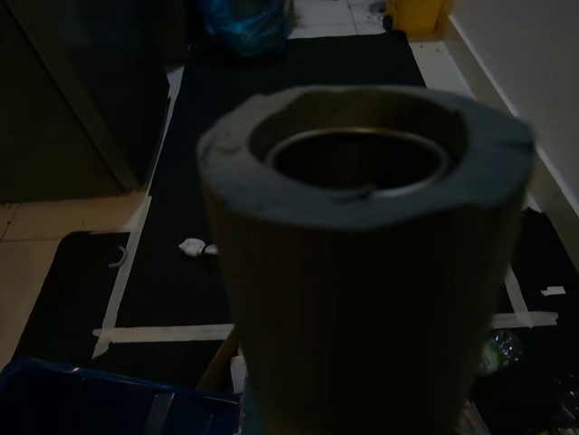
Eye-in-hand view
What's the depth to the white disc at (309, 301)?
not in the image

